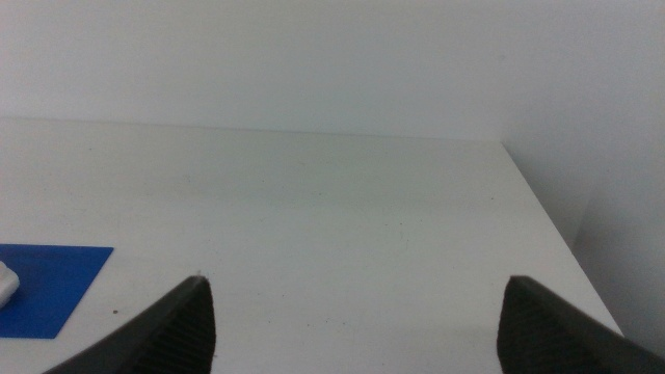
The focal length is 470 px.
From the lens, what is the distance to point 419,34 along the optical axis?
0.580 metres

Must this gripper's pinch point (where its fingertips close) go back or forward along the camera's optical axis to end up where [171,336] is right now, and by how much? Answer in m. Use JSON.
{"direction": "back", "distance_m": 0.028}

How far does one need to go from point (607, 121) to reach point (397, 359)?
1.653 feet

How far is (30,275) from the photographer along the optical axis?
36.6cm

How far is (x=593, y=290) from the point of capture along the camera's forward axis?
381mm

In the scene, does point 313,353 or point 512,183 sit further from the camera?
point 512,183

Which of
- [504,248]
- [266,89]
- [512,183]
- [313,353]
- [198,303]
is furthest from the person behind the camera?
[266,89]

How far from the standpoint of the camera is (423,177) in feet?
1.793

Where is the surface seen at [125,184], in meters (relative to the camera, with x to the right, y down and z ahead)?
(-0.215, -0.005, 0.505)

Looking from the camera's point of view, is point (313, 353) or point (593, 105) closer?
point (313, 353)

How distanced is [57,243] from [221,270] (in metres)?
0.150

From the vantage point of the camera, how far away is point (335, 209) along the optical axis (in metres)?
0.473

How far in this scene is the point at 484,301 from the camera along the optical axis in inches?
14.25

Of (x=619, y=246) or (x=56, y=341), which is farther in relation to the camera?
(x=619, y=246)

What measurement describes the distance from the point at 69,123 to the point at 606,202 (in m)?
0.750

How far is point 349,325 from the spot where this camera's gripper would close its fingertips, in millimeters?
224

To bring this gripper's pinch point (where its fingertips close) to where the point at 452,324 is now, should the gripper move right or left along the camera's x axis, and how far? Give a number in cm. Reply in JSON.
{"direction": "right", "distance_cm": 8.4}

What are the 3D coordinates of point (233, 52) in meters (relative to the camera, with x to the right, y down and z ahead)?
(-0.115, -0.171, 0.586)

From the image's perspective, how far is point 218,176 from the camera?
529 mm

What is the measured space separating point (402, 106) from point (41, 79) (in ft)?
1.547

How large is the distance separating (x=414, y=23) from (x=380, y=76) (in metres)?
0.074

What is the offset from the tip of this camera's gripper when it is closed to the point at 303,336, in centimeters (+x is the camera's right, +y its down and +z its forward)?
(-2.2, 6.9, 20.4)

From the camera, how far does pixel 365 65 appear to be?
0.598 m

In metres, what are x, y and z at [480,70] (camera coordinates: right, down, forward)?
(0.198, -0.152, 0.601)

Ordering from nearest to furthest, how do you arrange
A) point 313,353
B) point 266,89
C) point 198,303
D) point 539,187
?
1. point 198,303
2. point 313,353
3. point 266,89
4. point 539,187

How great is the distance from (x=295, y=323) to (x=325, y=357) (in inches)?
1.47

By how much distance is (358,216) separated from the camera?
0.462 meters
